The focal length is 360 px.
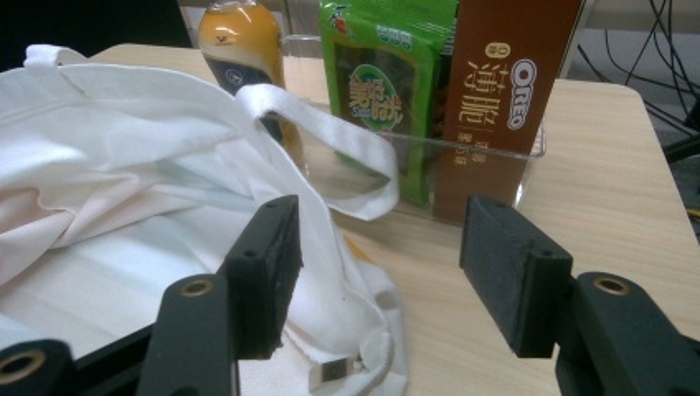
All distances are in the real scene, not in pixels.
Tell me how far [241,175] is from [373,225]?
4.22 inches

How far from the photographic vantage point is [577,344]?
0.216ft

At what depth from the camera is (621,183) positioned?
29.7 cm

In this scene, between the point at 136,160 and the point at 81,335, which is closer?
the point at 81,335

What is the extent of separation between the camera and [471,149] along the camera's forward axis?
0.222 metres

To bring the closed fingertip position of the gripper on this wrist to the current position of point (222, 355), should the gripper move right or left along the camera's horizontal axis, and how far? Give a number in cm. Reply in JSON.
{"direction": "left", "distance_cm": 2.6}

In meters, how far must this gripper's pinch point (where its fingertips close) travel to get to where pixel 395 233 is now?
0.167

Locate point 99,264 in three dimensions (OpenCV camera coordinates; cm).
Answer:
(-18.8, 5.0, 26.9)

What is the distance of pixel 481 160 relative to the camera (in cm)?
22.6

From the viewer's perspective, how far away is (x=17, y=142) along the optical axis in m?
0.251

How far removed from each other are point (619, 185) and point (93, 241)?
0.432 metres

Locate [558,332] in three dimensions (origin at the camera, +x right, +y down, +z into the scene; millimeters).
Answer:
(42, 27, 71)

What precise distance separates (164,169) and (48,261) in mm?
111

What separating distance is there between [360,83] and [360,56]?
2.1cm

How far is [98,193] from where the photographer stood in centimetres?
28.0

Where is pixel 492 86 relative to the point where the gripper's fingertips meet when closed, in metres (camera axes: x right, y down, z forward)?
(0.069, -0.067, 0.081)

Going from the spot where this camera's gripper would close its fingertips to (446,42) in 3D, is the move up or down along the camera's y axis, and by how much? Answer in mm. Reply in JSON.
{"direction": "up", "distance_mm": 93}

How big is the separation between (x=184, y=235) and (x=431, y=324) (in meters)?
0.199

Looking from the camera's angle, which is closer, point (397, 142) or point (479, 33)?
point (479, 33)

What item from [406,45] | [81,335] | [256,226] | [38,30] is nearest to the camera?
[256,226]

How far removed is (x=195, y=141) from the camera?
25.8 cm

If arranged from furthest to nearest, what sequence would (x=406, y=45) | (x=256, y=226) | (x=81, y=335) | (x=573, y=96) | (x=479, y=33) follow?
1. (x=573, y=96)
2. (x=81, y=335)
3. (x=406, y=45)
4. (x=479, y=33)
5. (x=256, y=226)

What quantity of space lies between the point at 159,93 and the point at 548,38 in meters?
0.228

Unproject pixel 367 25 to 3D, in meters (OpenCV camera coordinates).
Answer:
(0.011, -0.108, 0.223)

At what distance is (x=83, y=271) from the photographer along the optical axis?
0.266 metres

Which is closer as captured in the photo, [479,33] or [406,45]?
[479,33]

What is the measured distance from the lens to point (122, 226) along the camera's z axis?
29.7 centimetres
